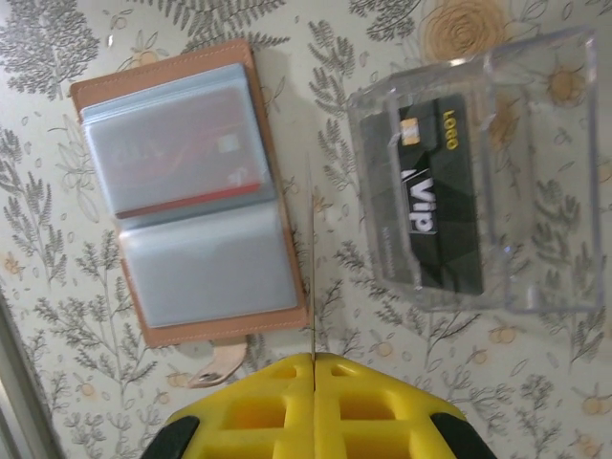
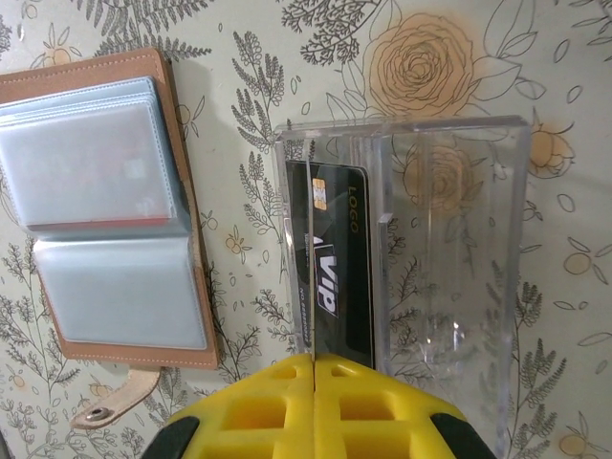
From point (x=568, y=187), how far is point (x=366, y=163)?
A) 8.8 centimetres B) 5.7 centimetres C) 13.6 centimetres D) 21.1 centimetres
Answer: A
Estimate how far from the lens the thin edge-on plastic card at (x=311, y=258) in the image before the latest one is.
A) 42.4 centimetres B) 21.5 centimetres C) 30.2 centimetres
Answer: B
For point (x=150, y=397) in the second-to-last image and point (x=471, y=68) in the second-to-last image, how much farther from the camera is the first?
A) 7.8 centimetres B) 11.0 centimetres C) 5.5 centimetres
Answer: B
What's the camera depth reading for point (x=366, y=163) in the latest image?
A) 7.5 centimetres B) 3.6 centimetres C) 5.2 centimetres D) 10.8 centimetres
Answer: D
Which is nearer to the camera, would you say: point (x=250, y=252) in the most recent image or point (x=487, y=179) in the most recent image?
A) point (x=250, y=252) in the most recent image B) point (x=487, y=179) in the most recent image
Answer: B
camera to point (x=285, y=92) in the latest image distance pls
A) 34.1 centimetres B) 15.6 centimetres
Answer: B
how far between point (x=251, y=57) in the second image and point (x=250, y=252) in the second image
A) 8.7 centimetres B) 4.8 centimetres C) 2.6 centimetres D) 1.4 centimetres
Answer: A
